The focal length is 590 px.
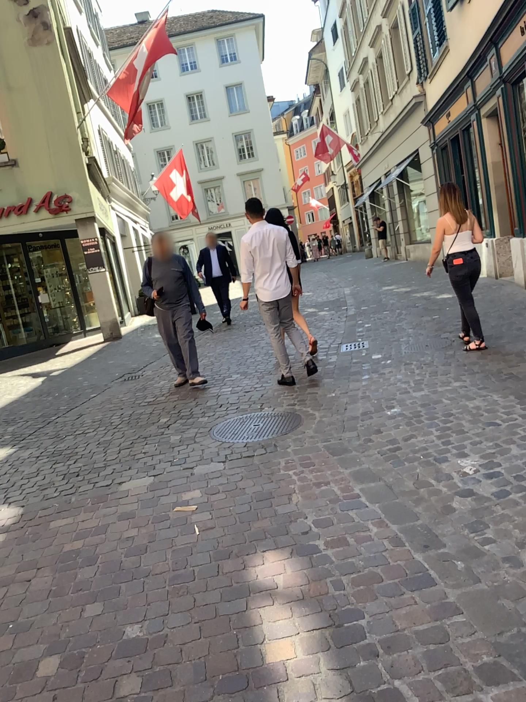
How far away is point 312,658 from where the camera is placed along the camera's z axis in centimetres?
190

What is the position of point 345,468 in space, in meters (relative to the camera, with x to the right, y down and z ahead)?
(0.47, 0.70, 3.43)

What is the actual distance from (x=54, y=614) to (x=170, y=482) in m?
1.26

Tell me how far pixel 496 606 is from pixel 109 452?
306 centimetres

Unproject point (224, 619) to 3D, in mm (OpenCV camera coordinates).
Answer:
(-146, 1001, 2174)

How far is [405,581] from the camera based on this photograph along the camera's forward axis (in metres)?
2.25

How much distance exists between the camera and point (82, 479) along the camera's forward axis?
3920 mm

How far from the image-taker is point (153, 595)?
7.91 feet

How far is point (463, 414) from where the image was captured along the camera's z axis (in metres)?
3.90

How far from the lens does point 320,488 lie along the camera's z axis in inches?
126

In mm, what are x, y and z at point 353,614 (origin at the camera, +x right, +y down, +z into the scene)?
(319, 947, 2098)

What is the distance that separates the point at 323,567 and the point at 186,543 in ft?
2.39

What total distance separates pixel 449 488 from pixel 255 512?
0.99m

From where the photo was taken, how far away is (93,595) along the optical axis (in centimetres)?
249

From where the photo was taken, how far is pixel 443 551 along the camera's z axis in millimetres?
2416

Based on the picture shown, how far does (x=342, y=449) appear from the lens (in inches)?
147
